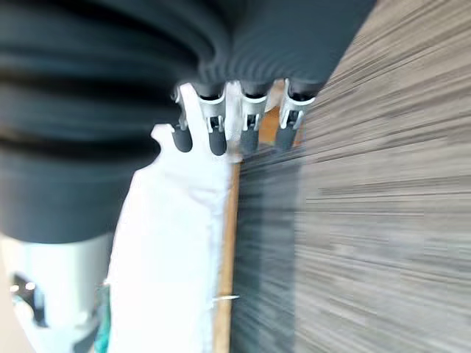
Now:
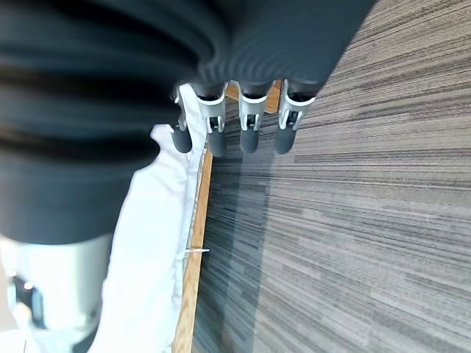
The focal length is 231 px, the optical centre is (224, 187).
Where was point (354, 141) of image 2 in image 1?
[385, 170]
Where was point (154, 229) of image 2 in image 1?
[180, 276]
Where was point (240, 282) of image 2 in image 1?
[272, 329]
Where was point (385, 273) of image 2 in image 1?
[444, 317]
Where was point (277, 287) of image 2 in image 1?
[315, 334]
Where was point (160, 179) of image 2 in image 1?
[184, 222]
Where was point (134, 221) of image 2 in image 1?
[160, 269]
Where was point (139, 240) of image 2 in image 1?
[165, 290]
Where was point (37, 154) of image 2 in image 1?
on the gripper
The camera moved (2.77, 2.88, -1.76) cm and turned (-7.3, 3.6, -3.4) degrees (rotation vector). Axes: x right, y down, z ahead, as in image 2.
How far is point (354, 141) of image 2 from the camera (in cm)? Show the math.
Same point in image 1: (385, 170)
Lens distortion: small
Without the rotation = (385, 170) rotated by (7.3, -3.6, 3.4) degrees = (368, 150)
Shift in x = 368 - 354 = 14 px
Pixels from centre = 368 - 224 = 144 px
Depth = (focal length * move right - pixels from centre * move ahead) / shift = (231 * 2.77 - 144 * (-1.76)) / 14 = (639.87 - (-253.44)) / 14 = 893.31 / 14 = 63.8 cm
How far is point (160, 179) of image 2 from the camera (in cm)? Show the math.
Same point in image 1: (184, 222)
Lens distortion: small
Without the rotation = (184, 222) rotated by (7.3, -3.6, 3.4) degrees = (168, 190)
Shift in y = 190 - 179 = 11 px
Pixels from centre = 190 - 187 = 3 px
Depth = (focal length * move down - pixels from centre * move ahead) / shift = (231 * 2.88 - 3 * (-1.76)) / 11 = (665.28 - (-5.28)) / 11 = 670.56 / 11 = 61.0 cm
